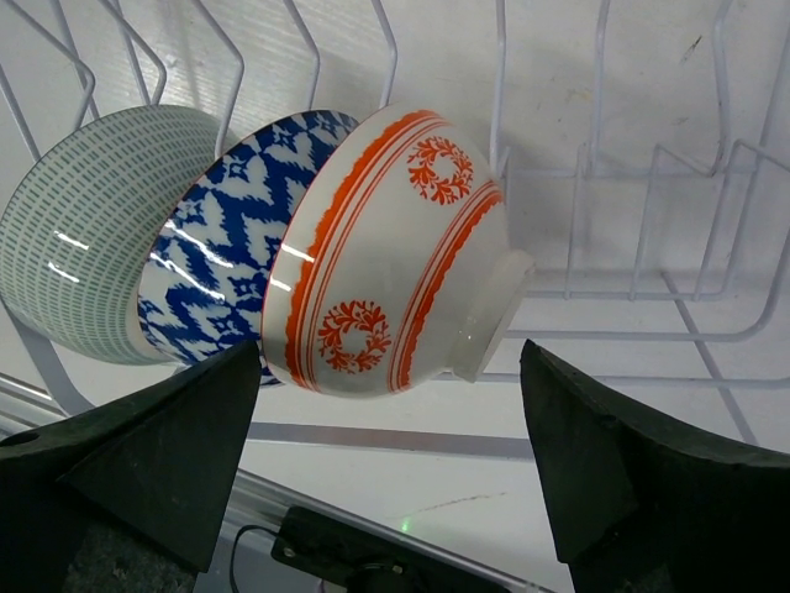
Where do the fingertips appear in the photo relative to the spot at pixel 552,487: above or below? The fingertips appear above the spot at pixel 552,487 in the photo.
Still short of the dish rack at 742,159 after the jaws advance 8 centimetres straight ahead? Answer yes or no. Yes
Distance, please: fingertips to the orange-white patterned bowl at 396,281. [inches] About 1.0 inches.
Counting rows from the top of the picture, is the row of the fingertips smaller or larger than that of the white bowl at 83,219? The row number is larger for the fingertips.
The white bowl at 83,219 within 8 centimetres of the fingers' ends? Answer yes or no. No
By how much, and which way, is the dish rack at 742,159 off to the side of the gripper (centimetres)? I'd say 15.8 centimetres to the right.
